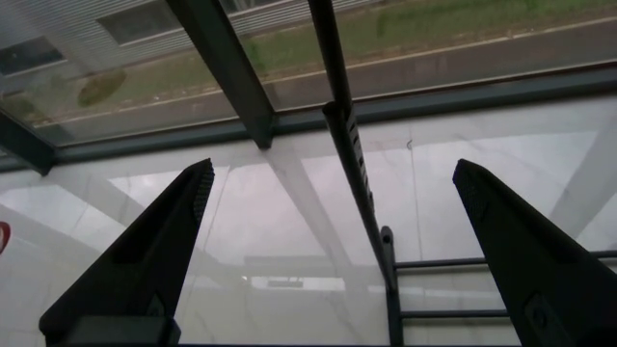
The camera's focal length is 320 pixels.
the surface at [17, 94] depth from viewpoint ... 151.5 centimeters
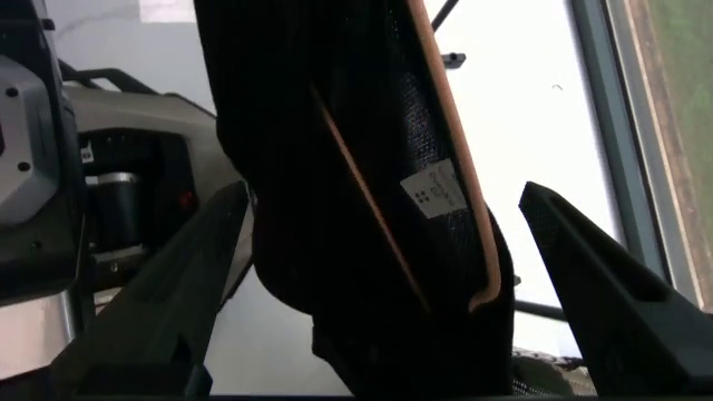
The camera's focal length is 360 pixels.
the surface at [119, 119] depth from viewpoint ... 69.8 centimeters
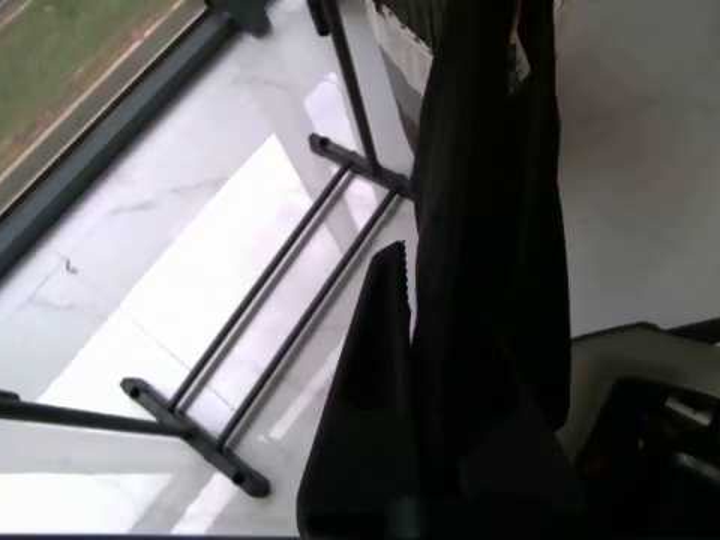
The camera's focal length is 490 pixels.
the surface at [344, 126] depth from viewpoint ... 124.6 centimeters
